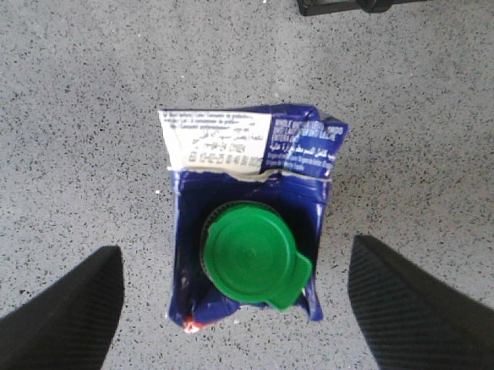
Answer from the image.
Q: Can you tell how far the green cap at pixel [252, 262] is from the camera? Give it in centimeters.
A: Somewhere near 13.0cm.
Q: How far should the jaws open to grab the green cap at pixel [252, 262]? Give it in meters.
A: 0.038m
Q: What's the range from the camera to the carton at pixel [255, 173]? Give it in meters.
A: The camera is 0.138m from the carton at pixel [255, 173].
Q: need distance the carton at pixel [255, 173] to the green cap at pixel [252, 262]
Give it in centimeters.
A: About 3.2cm apart.
